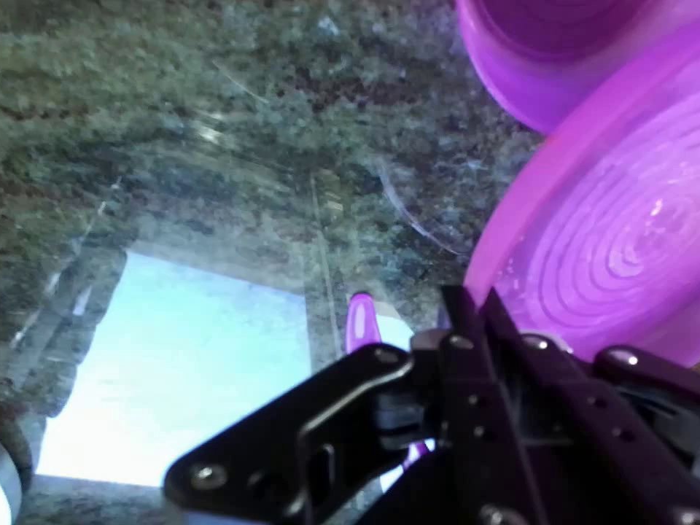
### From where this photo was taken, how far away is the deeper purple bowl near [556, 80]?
21.1 centimeters

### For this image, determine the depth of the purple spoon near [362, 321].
27.4 centimeters

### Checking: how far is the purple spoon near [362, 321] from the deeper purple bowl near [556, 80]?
14.2 centimeters

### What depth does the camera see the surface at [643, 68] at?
13.8 centimeters

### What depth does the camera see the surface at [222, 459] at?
8.9 centimeters

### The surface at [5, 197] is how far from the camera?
21.7 centimeters

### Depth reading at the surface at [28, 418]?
28.2 centimeters

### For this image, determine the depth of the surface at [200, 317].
26.1 centimeters

